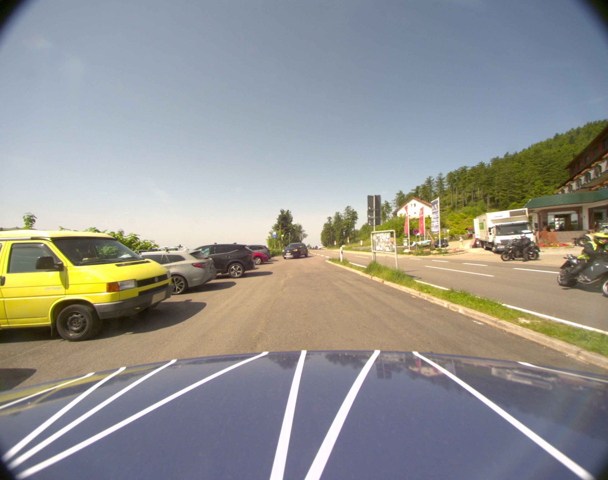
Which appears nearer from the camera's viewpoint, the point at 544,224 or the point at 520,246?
the point at 520,246

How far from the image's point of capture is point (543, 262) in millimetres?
13539

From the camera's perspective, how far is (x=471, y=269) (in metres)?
11.8

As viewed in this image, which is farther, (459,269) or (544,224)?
(544,224)

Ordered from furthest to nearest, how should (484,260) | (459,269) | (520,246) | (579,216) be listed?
(579,216) > (484,260) > (520,246) > (459,269)

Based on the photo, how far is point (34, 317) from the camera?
3.55 metres

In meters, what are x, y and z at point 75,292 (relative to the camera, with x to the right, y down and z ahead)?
(-3.79, 0.87, 3.59)

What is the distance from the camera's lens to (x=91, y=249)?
16.8 feet

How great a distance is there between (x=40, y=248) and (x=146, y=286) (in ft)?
5.56

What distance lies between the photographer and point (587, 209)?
25.0 metres

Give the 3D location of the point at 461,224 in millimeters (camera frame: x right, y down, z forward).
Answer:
(40458, -4031, 55380)

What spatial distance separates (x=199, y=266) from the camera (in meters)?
7.19

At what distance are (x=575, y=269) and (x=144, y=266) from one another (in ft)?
38.1

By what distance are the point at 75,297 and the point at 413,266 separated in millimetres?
14278

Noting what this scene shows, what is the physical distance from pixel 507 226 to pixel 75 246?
25.0 metres

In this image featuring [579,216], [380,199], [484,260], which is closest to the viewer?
[380,199]

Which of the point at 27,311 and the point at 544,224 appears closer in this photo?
the point at 27,311

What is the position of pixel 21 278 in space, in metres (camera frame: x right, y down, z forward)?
(-5.07, 0.69, 3.90)

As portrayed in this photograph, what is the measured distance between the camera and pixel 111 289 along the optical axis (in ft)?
12.3

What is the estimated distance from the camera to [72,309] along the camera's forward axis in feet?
11.6

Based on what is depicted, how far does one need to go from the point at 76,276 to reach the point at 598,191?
133 ft

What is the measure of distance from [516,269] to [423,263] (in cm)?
498

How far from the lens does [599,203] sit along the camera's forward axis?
2328 centimetres
